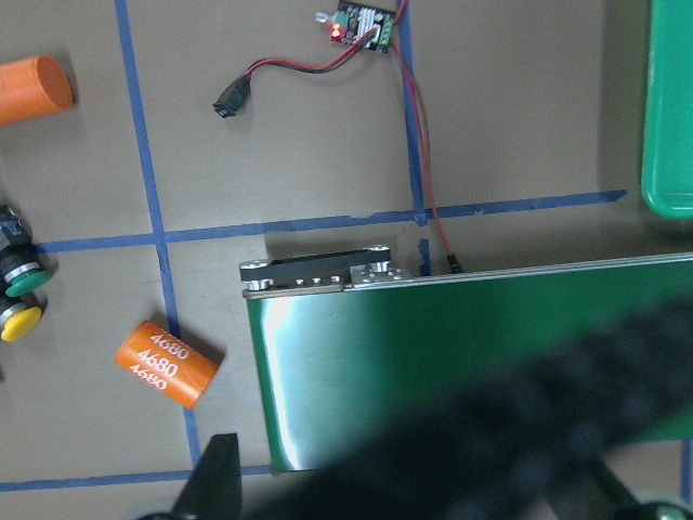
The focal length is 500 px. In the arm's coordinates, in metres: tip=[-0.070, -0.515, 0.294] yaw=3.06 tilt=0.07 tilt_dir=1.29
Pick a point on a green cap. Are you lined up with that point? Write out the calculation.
Green cap: pixel (24, 284)
Going straight down, the gripper lands at: (369, 282)
Gap right in the picture ~ -0.305 m
Gap up in the picture ~ -0.011 m
Picture right, in the arm's axes = (cos(yaw), sin(yaw)) = (cos(3.06), sin(3.06)) = (-0.997, 0.082)
Picture up, in the arm's axes = (-sin(yaw), cos(yaw)) = (-0.082, -0.997)
Move = gap right * picture right + gap up * picture up = -0.305 * (-0.997, 0.082) + (-0.011) * (-0.082, -0.997) = (0.305, -0.014) m
Target = tip + move = (-0.070, -0.515) + (0.305, -0.014) = (0.235, -0.529) m
Distance to move = sqrt(0.305**2 + (-0.014)**2) = 0.305 m
Lined up (within 0.02 m)? 0.305 >= 0.02, so no
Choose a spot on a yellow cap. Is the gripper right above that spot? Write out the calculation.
Yellow cap: pixel (18, 320)
Going straight down, the gripper lands at: (369, 282)
Gap right in the picture ~ -0.313 m
Gap up in the picture ~ -0.044 m
Picture right, in the arm's axes = (cos(yaw), sin(yaw)) = (cos(3.06), sin(3.06)) = (-0.997, 0.082)
Picture up, in the arm's axes = (-sin(yaw), cos(yaw)) = (-0.082, -0.997)
Move = gap right * picture right + gap up * picture up = -0.313 * (-0.997, 0.082) + (-0.044) * (-0.082, -0.997) = (0.316, 0.018) m
Target = tip + move = (-0.070, -0.515) + (0.316, 0.018) = (0.246, -0.497) m
Distance to move = sqrt(0.316**2 + 0.018**2) = 0.317 m
Lined up (within 0.02 m)? 0.317 >= 0.02, so no
